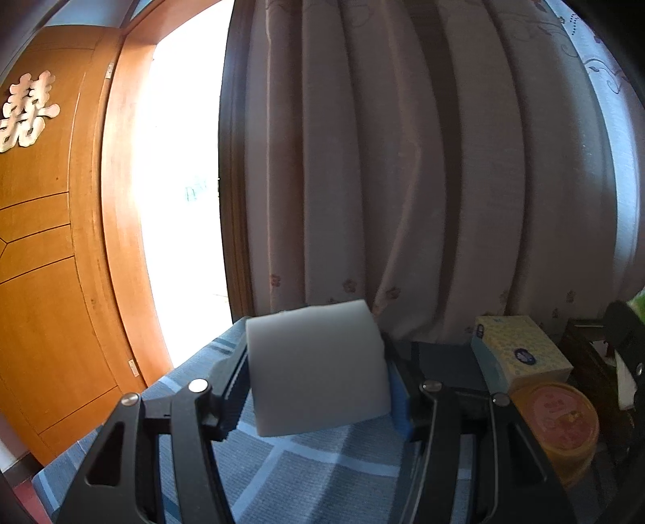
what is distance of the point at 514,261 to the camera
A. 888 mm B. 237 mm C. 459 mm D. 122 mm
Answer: B
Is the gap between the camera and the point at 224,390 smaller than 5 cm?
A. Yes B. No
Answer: B
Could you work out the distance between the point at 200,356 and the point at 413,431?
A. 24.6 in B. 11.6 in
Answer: B
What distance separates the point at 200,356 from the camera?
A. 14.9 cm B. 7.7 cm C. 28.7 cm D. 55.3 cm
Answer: C
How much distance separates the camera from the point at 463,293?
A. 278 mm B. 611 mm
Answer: A
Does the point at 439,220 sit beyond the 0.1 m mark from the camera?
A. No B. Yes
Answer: B
